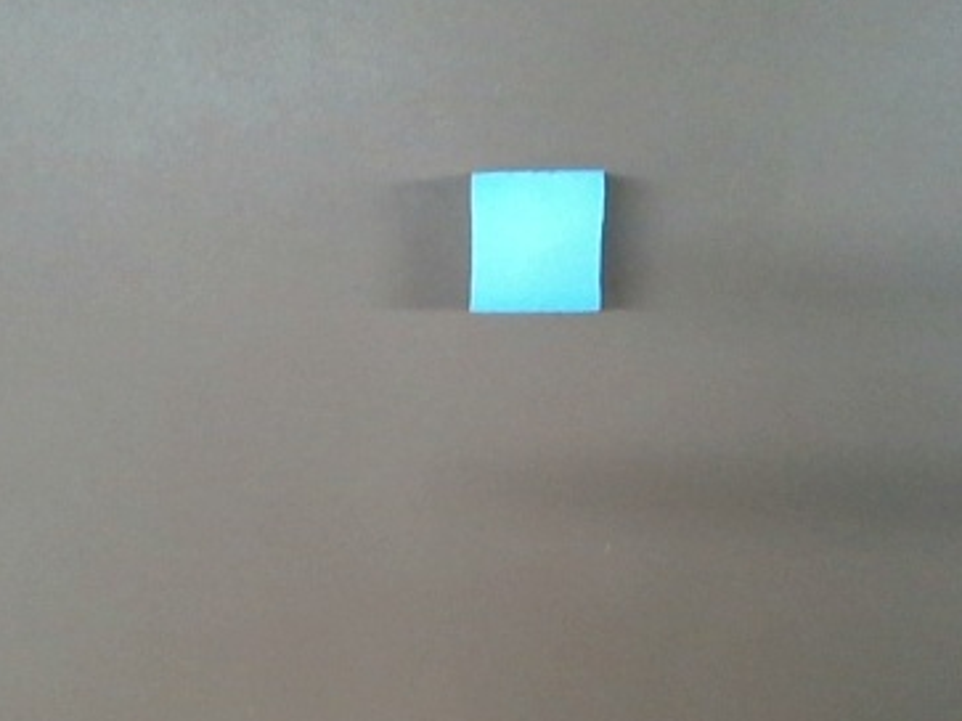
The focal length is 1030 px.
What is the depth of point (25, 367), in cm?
56.5
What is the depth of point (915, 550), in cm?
53.8
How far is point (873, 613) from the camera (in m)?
0.552
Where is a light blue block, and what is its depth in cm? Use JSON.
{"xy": [539, 221], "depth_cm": 45.5}
